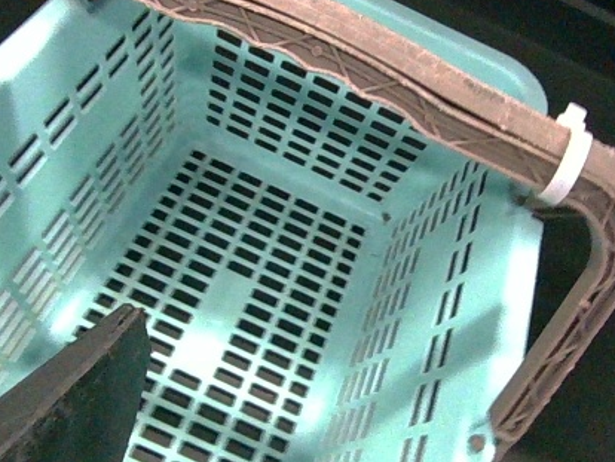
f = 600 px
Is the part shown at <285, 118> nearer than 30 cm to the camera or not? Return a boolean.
False

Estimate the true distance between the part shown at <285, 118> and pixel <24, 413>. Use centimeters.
42.6 cm.

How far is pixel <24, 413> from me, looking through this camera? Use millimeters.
74 mm.

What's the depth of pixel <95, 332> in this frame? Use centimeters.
9.3 cm.

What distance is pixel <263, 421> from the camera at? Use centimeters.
43.3 cm.

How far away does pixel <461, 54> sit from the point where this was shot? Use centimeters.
40.0 cm.

